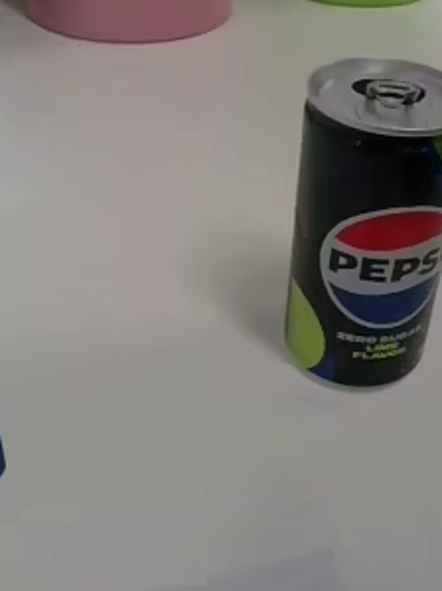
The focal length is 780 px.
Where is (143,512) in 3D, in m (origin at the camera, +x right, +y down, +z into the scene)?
(-0.022, 0.063, 0.241)

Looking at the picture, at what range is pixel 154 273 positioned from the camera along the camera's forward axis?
0.327 meters

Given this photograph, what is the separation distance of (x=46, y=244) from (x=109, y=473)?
0.409 ft

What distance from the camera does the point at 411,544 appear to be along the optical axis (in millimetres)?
231

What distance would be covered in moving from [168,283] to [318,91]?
0.385ft

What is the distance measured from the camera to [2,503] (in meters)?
0.244

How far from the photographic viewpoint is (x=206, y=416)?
10.56 inches

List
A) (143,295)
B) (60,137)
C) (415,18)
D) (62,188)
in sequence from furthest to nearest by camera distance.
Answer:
(415,18) > (60,137) > (62,188) > (143,295)

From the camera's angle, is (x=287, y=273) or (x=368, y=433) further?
(x=287, y=273)

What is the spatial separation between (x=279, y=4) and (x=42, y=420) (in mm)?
433

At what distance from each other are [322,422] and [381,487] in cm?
3.1

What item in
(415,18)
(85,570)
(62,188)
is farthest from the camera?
(415,18)

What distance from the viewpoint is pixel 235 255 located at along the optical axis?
33.6cm

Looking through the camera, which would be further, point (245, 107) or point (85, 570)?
point (245, 107)

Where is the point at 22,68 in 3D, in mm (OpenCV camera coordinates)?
(-123, -141, 482)

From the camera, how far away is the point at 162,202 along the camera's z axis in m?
0.368

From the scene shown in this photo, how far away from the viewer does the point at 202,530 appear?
0.236 m

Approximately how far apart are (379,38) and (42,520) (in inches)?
16.69

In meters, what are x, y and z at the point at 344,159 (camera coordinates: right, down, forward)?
(0.036, -0.040, 0.222)

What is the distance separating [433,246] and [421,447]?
68 millimetres

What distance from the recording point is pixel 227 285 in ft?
1.051

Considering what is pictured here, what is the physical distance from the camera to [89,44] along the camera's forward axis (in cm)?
51.7
